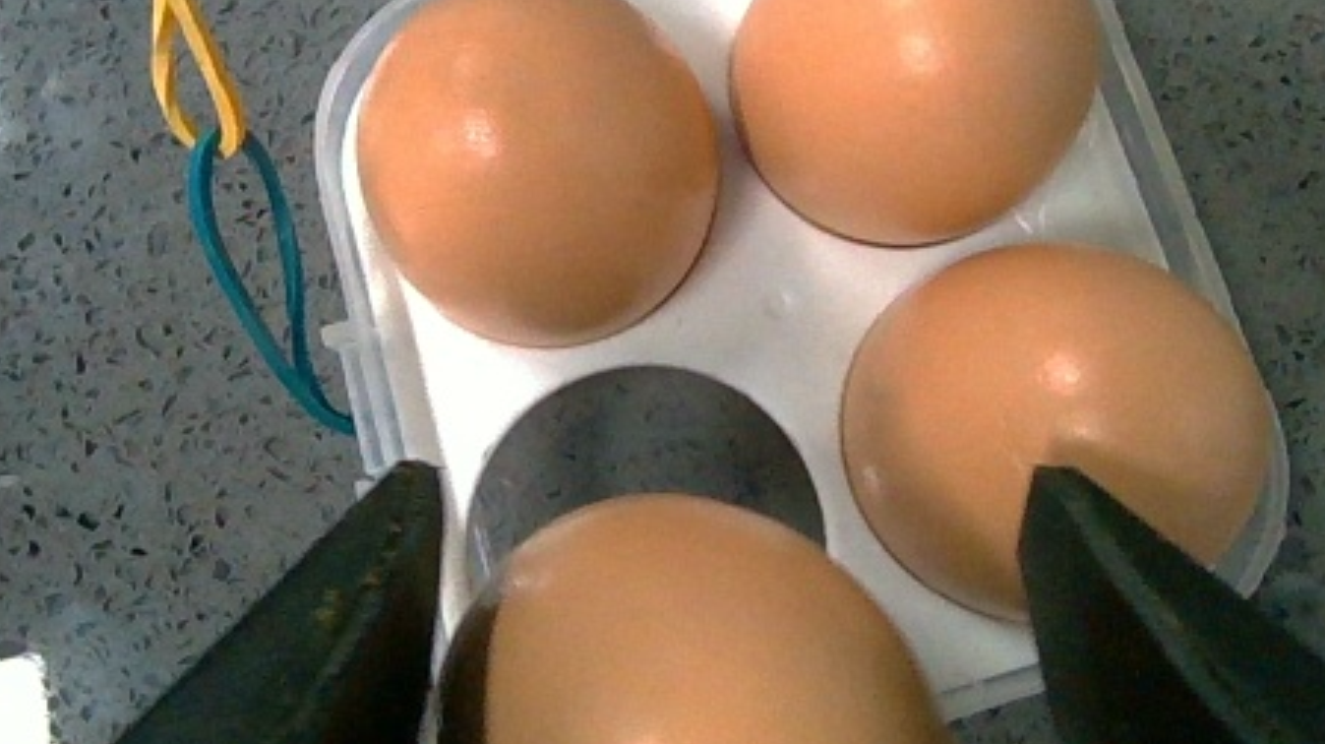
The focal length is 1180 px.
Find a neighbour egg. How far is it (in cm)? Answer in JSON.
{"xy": [1057, 426], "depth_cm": 11.3}
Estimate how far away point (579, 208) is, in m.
0.122
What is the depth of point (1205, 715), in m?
0.071
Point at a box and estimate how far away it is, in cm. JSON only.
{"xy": [780, 305], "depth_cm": 14.3}
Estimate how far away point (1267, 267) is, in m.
0.177
